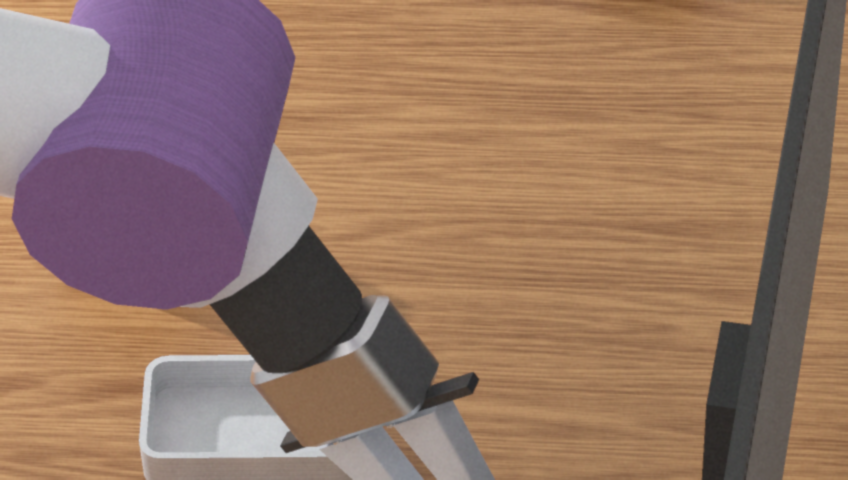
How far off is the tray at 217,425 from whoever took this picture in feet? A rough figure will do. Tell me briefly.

Maybe 6 ft.

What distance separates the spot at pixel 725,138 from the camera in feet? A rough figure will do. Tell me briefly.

Around 7 ft.

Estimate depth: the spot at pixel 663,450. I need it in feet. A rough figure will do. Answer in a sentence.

The spot at pixel 663,450 sits about 6 ft away.

